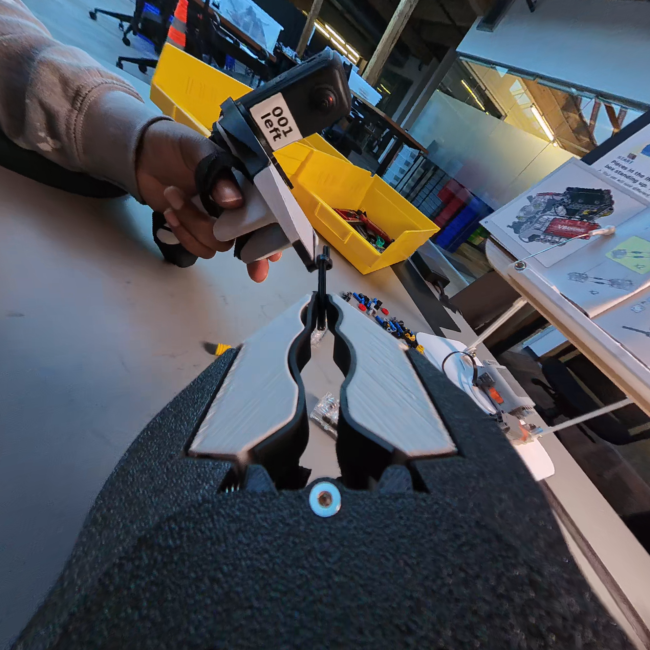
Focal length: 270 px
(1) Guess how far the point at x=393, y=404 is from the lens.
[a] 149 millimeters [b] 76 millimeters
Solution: b
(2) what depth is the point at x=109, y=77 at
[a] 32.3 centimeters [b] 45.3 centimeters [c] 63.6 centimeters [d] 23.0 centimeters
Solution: d
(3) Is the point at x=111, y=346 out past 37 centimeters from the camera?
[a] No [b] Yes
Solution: a
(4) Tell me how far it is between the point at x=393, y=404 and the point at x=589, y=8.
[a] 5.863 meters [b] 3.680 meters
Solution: a
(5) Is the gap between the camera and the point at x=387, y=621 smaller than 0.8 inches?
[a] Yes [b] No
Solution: b
